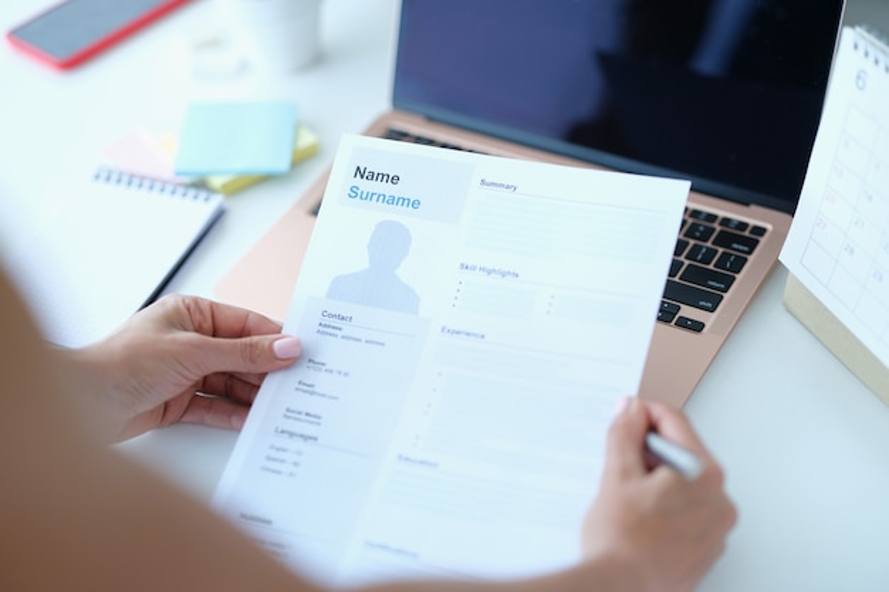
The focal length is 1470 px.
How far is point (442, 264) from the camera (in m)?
0.867
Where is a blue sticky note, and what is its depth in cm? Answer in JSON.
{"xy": [236, 138], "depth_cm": 107.4}
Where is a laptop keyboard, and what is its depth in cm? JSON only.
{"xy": [692, 257], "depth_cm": 93.2}
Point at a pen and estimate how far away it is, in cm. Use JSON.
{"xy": [675, 456], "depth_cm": 76.4}
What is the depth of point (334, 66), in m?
1.164
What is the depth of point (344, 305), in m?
0.871
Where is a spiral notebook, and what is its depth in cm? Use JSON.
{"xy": [107, 251], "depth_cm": 100.4}
